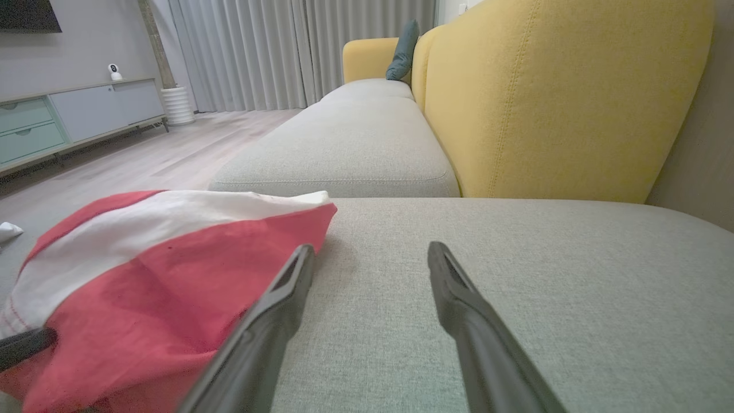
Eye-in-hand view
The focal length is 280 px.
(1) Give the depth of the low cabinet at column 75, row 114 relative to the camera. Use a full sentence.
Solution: From where the picture was taken, the low cabinet at column 75, row 114 is about 187.0 cm away.
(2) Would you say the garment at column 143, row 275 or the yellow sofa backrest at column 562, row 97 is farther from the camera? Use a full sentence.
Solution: In terms of distance to the camera, between the garment at column 143, row 275 and the yellow sofa backrest at column 562, row 97 the larger belongs to the yellow sofa backrest.
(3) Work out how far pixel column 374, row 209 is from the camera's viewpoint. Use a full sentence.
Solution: From where the picture was taken, pixel column 374, row 209 is about 36.2 cm away.
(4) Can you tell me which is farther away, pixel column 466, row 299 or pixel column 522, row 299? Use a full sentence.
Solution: Of the pair pixel column 466, row 299 and pixel column 522, row 299, the one farther out is pixel column 522, row 299.
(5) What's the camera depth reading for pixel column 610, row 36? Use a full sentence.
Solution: The range from the camera to pixel column 610, row 36 is 36.4 cm.
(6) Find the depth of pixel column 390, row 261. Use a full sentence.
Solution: From the viewpoint of this photo, pixel column 390, row 261 is 25.7 cm away.
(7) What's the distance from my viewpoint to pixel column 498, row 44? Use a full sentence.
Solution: Measured from the camera, pixel column 498, row 44 is 44.1 cm away.
